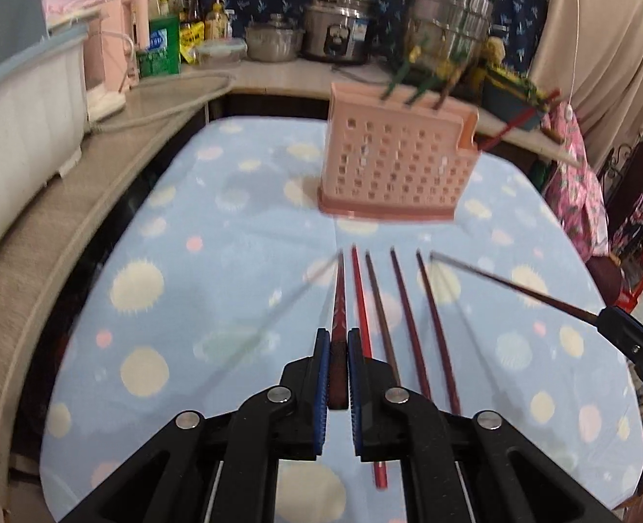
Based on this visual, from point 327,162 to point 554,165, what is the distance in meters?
0.955

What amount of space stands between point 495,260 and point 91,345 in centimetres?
46.3

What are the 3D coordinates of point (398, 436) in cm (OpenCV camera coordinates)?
(1.8, 4.3, 6.3)

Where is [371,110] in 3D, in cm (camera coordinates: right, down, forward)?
(4.7, -14.6, 26.1)

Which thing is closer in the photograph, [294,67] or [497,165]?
[497,165]

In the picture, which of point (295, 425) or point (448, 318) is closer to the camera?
point (295, 425)

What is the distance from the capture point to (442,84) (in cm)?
72.8

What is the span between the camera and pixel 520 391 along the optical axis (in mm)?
223

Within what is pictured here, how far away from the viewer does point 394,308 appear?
10.99 inches

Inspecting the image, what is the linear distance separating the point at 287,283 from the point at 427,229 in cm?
19.2

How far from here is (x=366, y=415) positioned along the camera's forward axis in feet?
0.229

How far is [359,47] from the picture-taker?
76.9cm

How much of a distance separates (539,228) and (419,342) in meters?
0.333

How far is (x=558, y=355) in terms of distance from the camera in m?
0.248

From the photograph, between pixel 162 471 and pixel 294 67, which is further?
pixel 294 67

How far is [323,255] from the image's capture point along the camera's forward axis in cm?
31.4

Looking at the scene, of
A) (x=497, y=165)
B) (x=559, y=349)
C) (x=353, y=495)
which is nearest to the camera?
(x=353, y=495)

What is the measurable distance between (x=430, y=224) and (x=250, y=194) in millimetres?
236

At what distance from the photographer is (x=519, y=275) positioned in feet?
1.061

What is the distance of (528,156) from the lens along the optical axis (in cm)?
76.0

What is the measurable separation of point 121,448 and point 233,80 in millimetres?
644

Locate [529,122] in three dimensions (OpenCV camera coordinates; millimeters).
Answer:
(637, -430, 686)

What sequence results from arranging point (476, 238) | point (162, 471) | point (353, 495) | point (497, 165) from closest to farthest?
point (162, 471) < point (353, 495) < point (476, 238) < point (497, 165)
